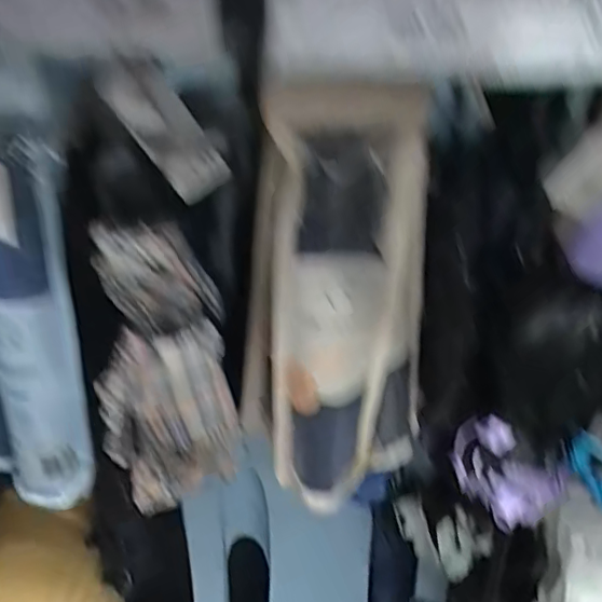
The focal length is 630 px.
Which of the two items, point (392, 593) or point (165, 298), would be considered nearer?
point (165, 298)

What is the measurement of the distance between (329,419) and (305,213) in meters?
0.155

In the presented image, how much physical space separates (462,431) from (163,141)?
0.317 metres

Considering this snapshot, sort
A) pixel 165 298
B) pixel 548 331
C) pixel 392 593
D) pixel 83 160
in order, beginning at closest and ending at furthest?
pixel 165 298
pixel 548 331
pixel 83 160
pixel 392 593

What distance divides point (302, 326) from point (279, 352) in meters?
0.030

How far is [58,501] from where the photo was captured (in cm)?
47.5

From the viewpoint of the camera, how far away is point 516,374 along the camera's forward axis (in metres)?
0.463

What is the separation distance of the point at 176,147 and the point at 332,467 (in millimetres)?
258

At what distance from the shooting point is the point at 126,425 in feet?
1.374

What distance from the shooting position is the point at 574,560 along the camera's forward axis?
0.621 m

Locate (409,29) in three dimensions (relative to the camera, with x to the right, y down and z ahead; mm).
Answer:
(46, -116, 269)

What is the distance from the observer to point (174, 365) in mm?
400

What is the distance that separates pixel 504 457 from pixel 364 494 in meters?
0.230

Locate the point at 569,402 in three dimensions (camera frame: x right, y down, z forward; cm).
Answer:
(19.1, 7.3, 44.9)

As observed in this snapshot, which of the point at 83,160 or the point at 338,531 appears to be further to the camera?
the point at 338,531

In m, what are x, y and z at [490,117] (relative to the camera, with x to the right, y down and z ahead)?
(0.156, -0.151, 0.519)

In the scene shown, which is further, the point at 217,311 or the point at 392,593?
the point at 392,593

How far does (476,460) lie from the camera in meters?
0.488

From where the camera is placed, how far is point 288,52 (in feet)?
0.957

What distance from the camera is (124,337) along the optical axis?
40.4cm

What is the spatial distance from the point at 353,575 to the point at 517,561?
0.271m

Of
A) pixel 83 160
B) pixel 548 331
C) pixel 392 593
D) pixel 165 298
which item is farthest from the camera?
pixel 392 593

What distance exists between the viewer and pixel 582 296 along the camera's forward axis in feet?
1.370
